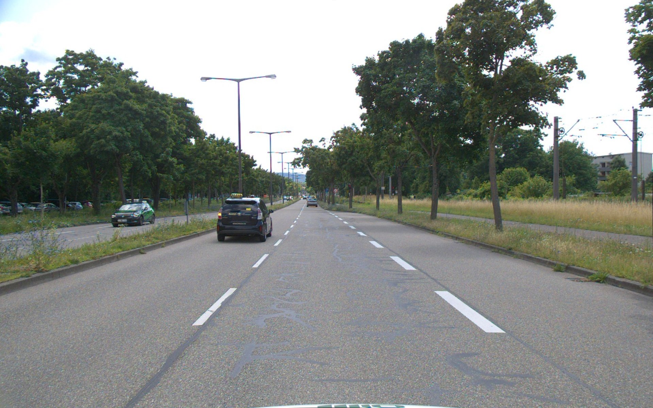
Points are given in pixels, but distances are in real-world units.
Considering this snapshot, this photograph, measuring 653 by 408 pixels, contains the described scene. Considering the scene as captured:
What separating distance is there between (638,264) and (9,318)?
11.2 meters

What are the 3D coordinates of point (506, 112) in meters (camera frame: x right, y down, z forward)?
(6.16, -2.96, 19.31)

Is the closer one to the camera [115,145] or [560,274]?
[560,274]

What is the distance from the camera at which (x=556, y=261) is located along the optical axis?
41.6 ft

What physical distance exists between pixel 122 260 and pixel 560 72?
55.7 ft

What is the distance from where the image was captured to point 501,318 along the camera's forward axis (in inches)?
291

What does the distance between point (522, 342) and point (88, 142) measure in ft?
147

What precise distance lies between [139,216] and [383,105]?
1675 centimetres

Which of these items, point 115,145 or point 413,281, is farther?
point 115,145

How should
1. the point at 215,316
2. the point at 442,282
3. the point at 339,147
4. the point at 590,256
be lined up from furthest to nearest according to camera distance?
the point at 339,147 > the point at 590,256 > the point at 442,282 > the point at 215,316

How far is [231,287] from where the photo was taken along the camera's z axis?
31.7ft

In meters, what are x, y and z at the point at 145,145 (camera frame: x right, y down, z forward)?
(-15.37, -4.34, 45.15)

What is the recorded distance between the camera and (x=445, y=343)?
19.9 ft

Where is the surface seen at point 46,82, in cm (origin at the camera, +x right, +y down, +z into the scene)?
(-2502, -992, 4814)

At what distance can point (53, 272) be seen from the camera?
10242 millimetres

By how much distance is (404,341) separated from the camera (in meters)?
6.10

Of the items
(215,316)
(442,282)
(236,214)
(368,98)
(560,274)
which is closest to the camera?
(215,316)

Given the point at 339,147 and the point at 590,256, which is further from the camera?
the point at 339,147

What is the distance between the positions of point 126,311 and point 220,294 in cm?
166

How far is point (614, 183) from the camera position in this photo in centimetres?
7287

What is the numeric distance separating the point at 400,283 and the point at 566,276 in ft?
12.5

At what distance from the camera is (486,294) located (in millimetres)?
9316

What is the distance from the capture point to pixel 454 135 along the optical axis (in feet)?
104
